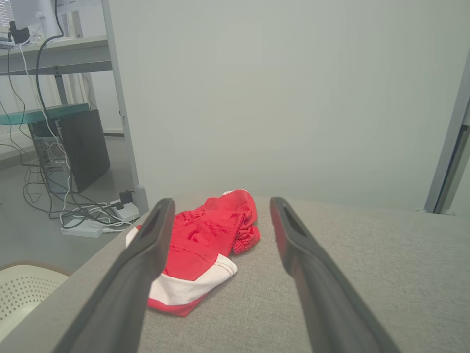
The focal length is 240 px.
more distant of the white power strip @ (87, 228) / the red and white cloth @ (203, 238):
white power strip
